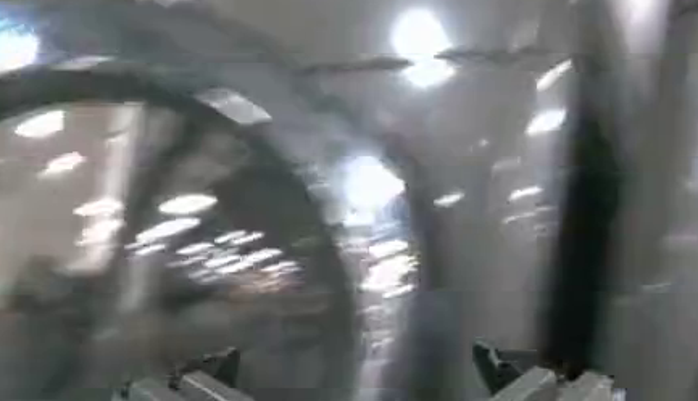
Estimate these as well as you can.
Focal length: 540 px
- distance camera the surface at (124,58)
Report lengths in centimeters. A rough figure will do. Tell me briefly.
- Around 18 cm.
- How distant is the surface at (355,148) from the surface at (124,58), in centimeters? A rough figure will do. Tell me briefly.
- It's about 8 cm.
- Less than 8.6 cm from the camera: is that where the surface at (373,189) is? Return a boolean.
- false
